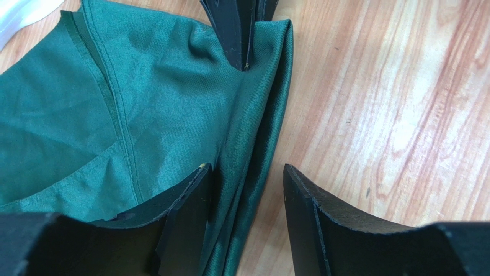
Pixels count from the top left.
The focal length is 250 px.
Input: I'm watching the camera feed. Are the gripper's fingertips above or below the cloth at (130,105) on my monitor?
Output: below
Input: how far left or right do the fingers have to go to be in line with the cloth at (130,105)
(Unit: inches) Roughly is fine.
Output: left: 4in
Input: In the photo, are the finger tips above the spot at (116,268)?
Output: yes
